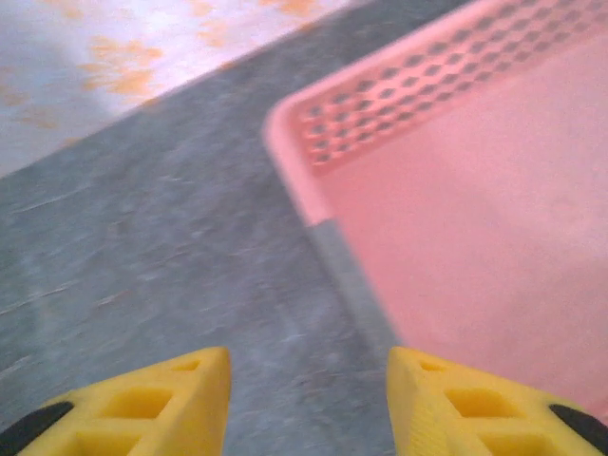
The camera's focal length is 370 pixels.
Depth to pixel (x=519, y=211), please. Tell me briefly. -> The camera is 236 millimetres from pixel (x=519, y=211).
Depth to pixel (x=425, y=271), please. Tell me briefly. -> The camera is 232 millimetres from pixel (x=425, y=271).
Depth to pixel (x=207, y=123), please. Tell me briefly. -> The camera is 284 millimetres from pixel (x=207, y=123).
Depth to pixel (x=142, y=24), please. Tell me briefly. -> The camera is 246 millimetres from pixel (x=142, y=24).
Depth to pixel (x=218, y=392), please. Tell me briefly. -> The camera is 84 millimetres from pixel (x=218, y=392).
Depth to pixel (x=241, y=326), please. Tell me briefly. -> The camera is 235 millimetres from pixel (x=241, y=326).
